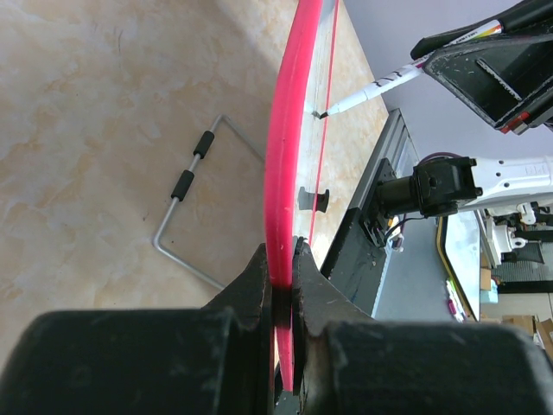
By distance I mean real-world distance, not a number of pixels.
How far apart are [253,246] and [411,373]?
30.8 centimetres

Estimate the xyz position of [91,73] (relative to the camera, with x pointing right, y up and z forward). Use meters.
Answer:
(-0.134, 0.095, 0.235)

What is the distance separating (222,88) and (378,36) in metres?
0.518

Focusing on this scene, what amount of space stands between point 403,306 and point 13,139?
0.607 m

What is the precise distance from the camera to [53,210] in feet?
0.665

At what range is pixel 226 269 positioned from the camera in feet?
0.995

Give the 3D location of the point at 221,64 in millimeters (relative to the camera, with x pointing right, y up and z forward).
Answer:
(-61, 147, 344)

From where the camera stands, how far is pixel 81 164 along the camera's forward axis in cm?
22.0

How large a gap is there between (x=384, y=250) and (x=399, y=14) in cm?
47.5

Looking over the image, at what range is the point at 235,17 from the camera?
1.228ft

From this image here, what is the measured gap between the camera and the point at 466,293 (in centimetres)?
89.5

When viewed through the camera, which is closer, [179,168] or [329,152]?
[179,168]

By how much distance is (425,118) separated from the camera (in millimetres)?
800

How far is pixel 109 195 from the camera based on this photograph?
231mm

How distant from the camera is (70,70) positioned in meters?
0.224

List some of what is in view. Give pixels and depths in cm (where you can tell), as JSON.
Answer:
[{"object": "wire stand", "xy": [186, 186]}, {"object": "marker", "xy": [380, 86], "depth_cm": 23.2}]

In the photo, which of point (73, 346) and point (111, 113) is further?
point (111, 113)

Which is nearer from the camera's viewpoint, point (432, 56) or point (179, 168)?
point (432, 56)
